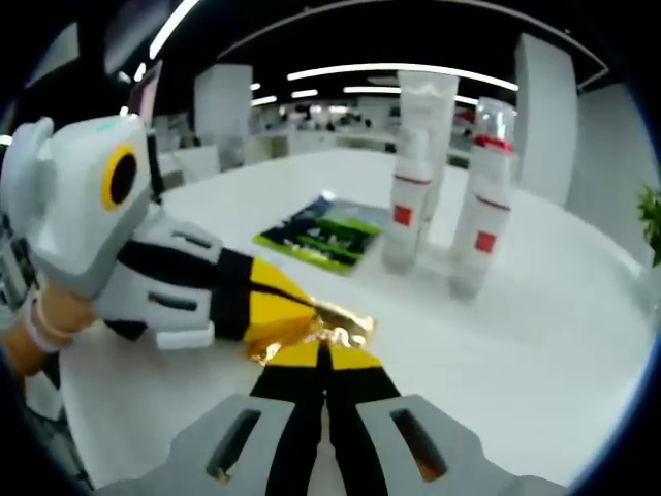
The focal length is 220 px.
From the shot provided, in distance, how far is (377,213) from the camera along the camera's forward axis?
0.31 m

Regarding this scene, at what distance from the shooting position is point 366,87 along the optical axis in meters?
4.03

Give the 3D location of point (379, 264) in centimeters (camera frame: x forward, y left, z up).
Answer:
(21.2, -5.1, -1.7)

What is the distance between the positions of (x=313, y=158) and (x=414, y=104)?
2.026 ft

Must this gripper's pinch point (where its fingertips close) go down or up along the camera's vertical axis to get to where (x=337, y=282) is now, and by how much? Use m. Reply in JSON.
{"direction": "up", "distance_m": 0.024}

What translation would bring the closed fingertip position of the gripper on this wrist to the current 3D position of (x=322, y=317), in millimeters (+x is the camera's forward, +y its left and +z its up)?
(17, 15, 7)

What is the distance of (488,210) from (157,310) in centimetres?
21.0

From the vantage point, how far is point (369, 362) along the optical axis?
8.9cm

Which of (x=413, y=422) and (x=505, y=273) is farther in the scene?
(x=505, y=273)

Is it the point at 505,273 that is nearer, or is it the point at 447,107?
the point at 447,107

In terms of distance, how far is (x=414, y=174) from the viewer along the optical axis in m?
0.15

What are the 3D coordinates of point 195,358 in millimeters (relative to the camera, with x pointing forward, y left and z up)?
(114, 89, -75)

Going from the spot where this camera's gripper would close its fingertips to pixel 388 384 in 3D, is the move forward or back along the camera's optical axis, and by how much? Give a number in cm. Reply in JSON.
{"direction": "back", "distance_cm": 5.6}

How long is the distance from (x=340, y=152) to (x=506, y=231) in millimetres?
779

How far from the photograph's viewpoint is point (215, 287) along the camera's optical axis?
112 millimetres

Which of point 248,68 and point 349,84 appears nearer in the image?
point 248,68

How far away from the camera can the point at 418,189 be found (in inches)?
6.00

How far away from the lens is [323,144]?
8.368ft

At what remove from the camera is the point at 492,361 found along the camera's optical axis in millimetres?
108

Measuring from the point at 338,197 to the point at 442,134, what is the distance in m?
0.22

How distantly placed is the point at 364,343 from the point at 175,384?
0.13 metres

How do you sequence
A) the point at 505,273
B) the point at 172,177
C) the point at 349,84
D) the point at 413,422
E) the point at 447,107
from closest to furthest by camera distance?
the point at 413,422, the point at 447,107, the point at 505,273, the point at 172,177, the point at 349,84

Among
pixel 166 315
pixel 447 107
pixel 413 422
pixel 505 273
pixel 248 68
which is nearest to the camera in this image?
pixel 413 422

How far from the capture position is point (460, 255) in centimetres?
15.8

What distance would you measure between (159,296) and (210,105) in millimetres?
4700

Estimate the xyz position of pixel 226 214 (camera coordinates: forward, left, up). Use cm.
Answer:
(31.2, 15.6, 5.0)

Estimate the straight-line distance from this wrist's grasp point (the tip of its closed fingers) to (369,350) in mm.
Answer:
20
